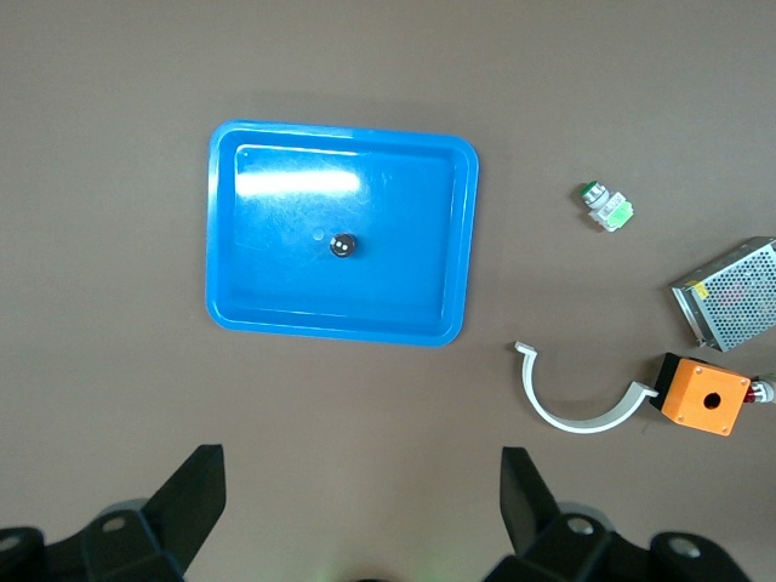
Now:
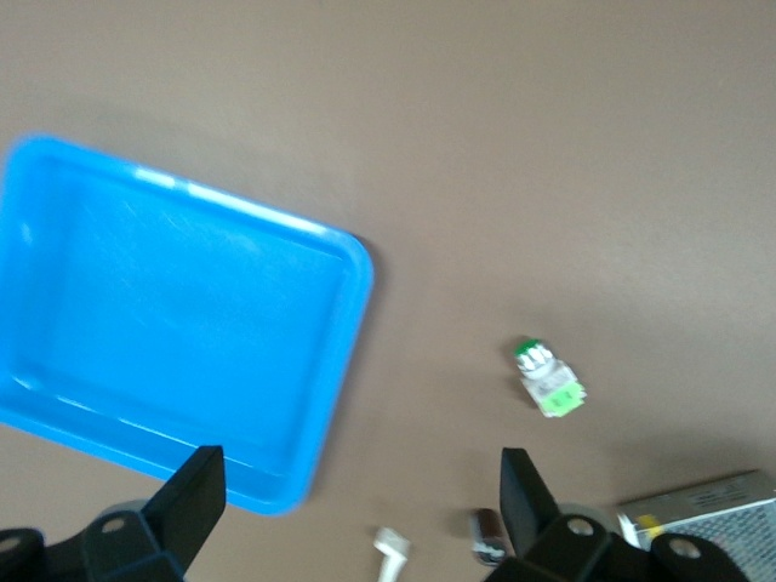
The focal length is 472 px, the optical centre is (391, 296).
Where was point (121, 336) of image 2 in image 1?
[305, 253]
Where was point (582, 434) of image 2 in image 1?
[636, 241]
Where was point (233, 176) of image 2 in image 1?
[363, 120]
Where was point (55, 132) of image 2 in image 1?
[230, 119]
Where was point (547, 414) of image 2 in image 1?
[611, 228]
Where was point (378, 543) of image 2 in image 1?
[518, 348]
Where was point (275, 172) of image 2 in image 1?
[392, 110]
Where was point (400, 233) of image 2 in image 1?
[486, 132]
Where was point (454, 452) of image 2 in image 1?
[553, 276]
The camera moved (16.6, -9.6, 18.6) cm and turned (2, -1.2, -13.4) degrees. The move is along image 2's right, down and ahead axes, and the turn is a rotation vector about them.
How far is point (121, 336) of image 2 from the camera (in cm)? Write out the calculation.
In image 1: (305, 253)
Lens distortion: small
With the camera's turn undone = (305, 253) rotated by (-2, 1.2, 13.4) degrees = (326, 252)
Shift in x = 326 − 121 = 205 px
Pixels from centre = 326 − 391 = -65 px
Depth = (focal length × move right − pixels from centre × move ahead) ÷ shift = (472 × 16.6 − (-65) × 18.6) ÷ 205 = (7835.2 − (-1209)) ÷ 205 = 9044.2 ÷ 205 = 44.1 cm
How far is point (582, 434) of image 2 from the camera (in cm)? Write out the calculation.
In image 1: (636, 241)
Lens distortion: small
With the camera's turn undone = (636, 241) rotated by (-2, 1.2, 13.4) degrees = (653, 317)
Shift in y = 317 − 434 = -117 px
Pixels from centre = 317 − 296 = 21 px
Depth = (focal length × move down − pixels from centre × move ahead) ÷ shift = (472 × (-9.6) − 21 × 18.6) ÷ (-117) = (-4531.2 − 390.6) ÷ (-117) = -4921.8 ÷ (-117) = 42.1 cm
